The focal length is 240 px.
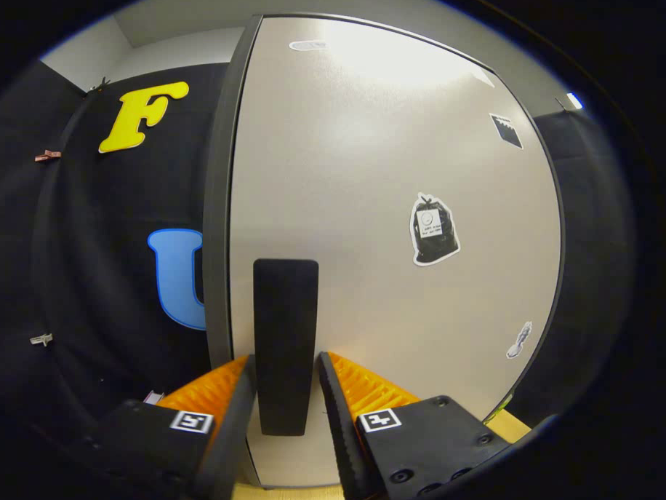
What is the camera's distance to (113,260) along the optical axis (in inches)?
17.21

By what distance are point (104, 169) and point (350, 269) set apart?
0.758 metres

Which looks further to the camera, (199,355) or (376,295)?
(199,355)

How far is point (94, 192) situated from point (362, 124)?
0.738 metres

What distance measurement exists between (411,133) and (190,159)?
0.582 m

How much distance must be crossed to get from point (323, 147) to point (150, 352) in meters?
0.726

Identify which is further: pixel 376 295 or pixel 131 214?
pixel 131 214

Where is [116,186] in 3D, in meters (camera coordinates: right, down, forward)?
(-0.580, -0.213, 0.430)

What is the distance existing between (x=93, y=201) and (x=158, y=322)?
1.491 feet

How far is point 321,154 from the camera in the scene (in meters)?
0.140

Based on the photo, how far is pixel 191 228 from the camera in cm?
51.7

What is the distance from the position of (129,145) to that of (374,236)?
74.1cm

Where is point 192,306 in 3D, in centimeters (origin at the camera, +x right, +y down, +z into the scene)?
(-35.3, 16.5, 51.5)

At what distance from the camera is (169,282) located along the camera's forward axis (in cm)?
49.6

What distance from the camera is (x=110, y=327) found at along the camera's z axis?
41.8 centimetres

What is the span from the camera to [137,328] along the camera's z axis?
1.500ft

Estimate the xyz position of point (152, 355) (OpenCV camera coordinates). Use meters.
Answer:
(-0.499, 0.351, 0.468)

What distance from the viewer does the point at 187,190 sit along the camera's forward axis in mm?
509

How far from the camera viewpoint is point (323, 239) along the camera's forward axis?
0.142 metres

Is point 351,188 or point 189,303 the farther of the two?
point 189,303

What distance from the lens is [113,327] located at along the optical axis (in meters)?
0.422
